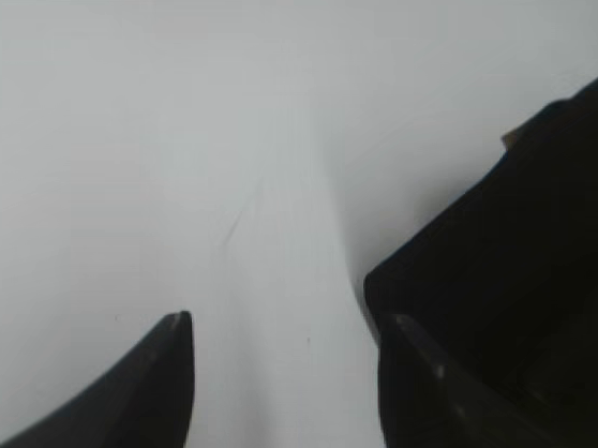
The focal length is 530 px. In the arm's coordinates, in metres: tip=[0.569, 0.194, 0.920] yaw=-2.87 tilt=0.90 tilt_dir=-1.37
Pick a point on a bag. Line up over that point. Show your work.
Bag: pixel (534, 250)
Where the gripper would land: (256, 442)
Gap right in the image ≈ 0.083 m
Gap up in the image ≈ 0.047 m
Image right, in the arm's axes = (cos(yaw), sin(yaw)) = (cos(-2.87), sin(-2.87)) = (-0.963, -0.268)
Image up, in the arm's axes = (-sin(yaw), cos(yaw)) = (0.268, -0.963)
Move = gap right * image right + gap up * image up = 0.083 * (-0.963, -0.268) + 0.047 * (0.268, -0.963) = (-0.067, -0.068) m
New position = tip + move = (0.569, 0.194) + (-0.067, -0.068) = (0.502, 0.126) m
Distance to move = sqrt((-0.067)^2 + (-0.068)^2) = 0.095 m
Lined up before moving (within 0.02 m)? 0.095 >= 0.02, so no
